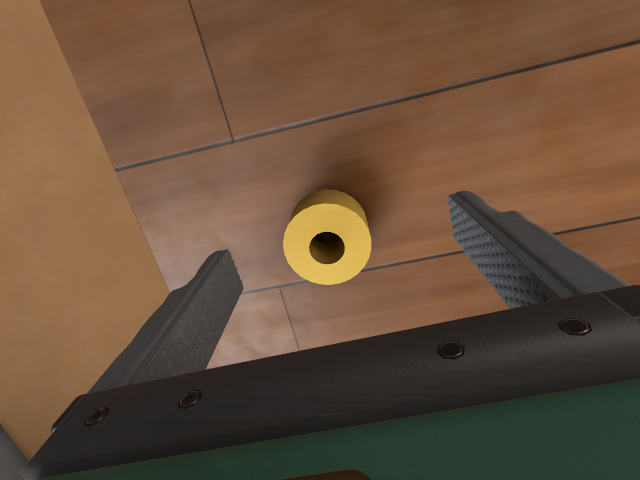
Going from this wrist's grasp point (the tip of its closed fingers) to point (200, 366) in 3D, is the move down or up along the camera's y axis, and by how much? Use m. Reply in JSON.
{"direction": "down", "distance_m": 0.045}

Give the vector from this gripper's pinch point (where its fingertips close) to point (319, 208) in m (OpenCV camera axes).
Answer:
(-0.010, -0.023, 0.053)

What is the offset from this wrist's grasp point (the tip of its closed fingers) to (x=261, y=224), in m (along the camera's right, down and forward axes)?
(-0.055, -0.014, 0.098)

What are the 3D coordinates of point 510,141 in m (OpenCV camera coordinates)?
(0.131, -0.068, 0.253)

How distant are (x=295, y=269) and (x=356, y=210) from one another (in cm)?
5.9

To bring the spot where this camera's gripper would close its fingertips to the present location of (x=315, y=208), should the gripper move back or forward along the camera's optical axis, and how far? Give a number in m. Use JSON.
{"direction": "forward", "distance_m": 0.053}

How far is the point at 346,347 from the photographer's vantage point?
0.07 meters

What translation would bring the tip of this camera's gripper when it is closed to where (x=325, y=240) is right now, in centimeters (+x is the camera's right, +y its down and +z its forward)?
(-0.6, -0.2, 9.7)

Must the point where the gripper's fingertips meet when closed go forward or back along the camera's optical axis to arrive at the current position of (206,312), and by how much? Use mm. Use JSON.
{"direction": "back", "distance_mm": 35}

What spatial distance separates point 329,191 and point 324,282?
0.07m

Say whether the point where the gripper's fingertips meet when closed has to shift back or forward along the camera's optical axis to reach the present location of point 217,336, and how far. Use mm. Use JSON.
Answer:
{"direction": "back", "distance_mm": 31}

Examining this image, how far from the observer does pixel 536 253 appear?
0.10 metres

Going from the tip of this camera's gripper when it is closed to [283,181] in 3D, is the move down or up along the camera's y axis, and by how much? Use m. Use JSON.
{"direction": "up", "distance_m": 0.045}

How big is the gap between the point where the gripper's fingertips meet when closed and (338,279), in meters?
0.08

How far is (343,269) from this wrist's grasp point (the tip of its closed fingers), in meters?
0.07

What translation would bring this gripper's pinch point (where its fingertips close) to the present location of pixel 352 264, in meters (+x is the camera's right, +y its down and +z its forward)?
(0.012, 0.015, 0.066)

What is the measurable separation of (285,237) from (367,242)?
55 mm

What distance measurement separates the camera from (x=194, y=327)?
13.8 cm

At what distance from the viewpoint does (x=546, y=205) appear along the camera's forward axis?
26.9 cm

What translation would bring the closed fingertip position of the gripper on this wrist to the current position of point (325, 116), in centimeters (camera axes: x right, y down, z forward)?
(-0.6, -8.7, 6.6)
